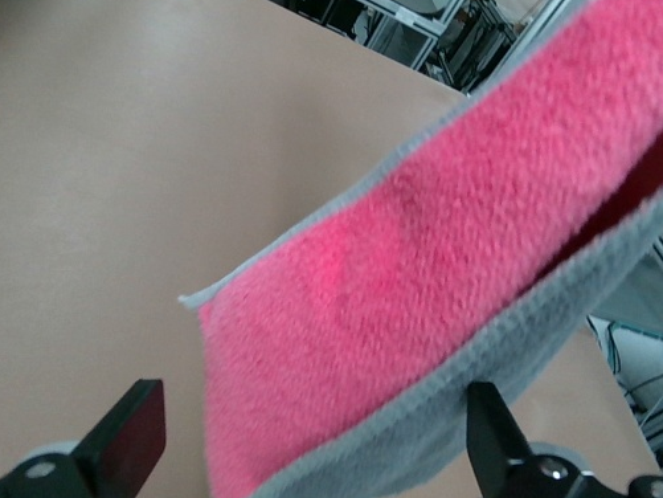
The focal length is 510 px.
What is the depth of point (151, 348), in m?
0.537
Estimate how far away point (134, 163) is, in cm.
72.2
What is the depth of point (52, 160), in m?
0.656
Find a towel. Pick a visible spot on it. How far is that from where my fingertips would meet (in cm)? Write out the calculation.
Where the fingertips would meet: pixel (318, 391), depth ~ 16.4 cm
Towel: pixel (447, 274), depth ~ 13.1 cm
Forward = object depth - fingertip depth = 13.1 - 16.4 = -3.3 cm
Right of the fingertips ~ 3.5 cm
Down from the fingertips ~ -4.3 cm
Straight-line distance = sqrt(forward**2 + right**2 + down**2) = sqrt((-3.3)**2 + 3.5**2 + (-4.3)**2) = 6.5 cm
